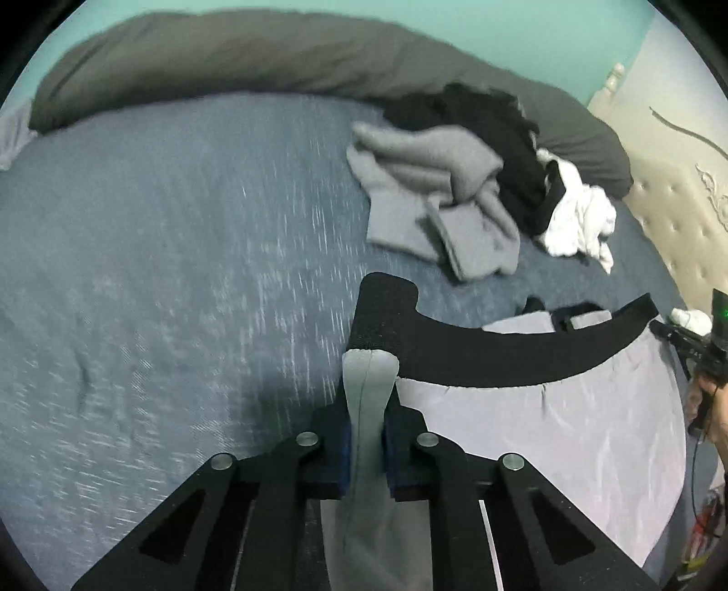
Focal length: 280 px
**Would you say the point at <420, 213> lies more than 10 cm from where the camera is? True or false?**
true

**Tell me the distance from the viewpoint to the point at <138, 345>. Answer in centimetres. Tell me briefly.**
I'd estimate 13.5 cm.

**Of the point at <320, 151> and the point at <140, 303>, which lies nearer to the camera? Tell me briefly.**
The point at <140, 303>, by the look of it.

**what is distance of the point at <204, 142> to the camera
Answer in centimetres. Tell me briefly.**
It's about 25.4 cm away.

**Looking at this photo, what's the depth of the point at <291, 196>, in centimetres? Tell me briefly.**
23.6 cm or so.

